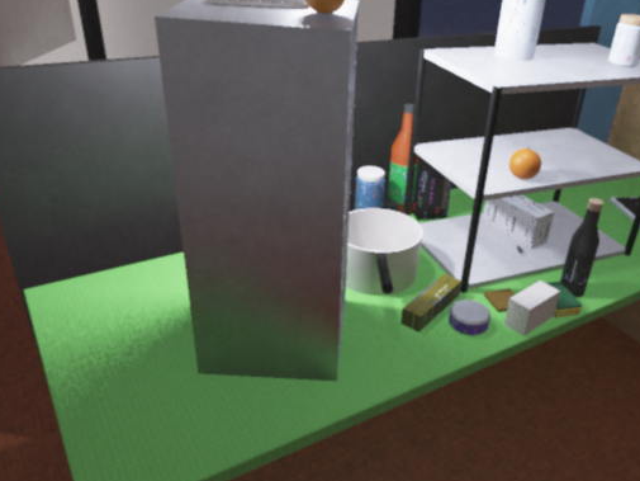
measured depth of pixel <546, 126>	2.2m
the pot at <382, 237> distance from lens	1.5m
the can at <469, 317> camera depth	1.2m
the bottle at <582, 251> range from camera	1.3m
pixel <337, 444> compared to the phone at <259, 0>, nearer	the phone at <259, 0>
